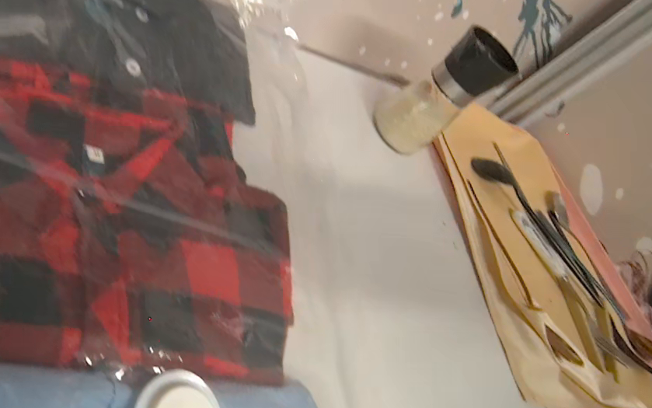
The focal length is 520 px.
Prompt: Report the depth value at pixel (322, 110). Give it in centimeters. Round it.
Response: about 58 cm

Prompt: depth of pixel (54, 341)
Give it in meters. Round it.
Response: about 0.22 m

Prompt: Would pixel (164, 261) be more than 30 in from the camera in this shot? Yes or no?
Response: no

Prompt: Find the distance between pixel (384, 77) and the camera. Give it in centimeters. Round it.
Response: about 78 cm

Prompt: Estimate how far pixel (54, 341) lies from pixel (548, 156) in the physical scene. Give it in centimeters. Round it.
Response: about 82 cm

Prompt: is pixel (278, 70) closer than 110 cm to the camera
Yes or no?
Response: yes

